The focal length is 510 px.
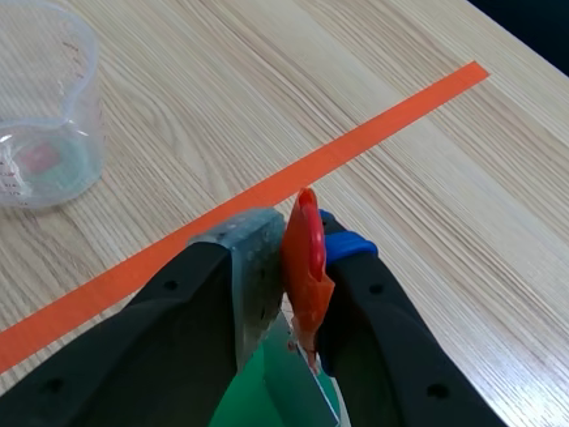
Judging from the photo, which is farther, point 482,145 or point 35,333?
point 482,145

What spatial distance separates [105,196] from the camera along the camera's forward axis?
0.324 meters

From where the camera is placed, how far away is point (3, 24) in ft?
0.953

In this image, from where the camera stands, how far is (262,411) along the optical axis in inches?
9.54

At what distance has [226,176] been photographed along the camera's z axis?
1.113 ft

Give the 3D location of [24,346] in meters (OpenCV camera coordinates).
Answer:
(-0.132, 0.068, 0.272)

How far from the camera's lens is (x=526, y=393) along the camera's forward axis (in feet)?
0.905

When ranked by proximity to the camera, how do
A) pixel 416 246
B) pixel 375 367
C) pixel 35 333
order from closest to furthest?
pixel 375 367, pixel 35 333, pixel 416 246

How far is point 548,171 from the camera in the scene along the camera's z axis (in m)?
0.364

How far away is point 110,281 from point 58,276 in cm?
2.8

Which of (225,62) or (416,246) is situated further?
(225,62)

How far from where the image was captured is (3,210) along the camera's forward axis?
313 mm

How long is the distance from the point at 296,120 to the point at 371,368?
306mm

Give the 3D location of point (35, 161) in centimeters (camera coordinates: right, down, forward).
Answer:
(-12.4, -2.6, 26.7)

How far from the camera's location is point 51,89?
35.6cm

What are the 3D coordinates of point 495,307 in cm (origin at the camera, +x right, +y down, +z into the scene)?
(13.0, 5.8, 30.2)

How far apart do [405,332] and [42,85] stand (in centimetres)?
34.7

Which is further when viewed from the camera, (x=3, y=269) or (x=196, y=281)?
(x=3, y=269)

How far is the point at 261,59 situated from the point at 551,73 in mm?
250

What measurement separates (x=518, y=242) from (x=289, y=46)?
232 millimetres

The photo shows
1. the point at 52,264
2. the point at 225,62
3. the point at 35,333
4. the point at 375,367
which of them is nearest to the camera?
the point at 375,367

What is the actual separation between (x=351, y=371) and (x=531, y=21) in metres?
0.478

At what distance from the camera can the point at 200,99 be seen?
14.72 inches
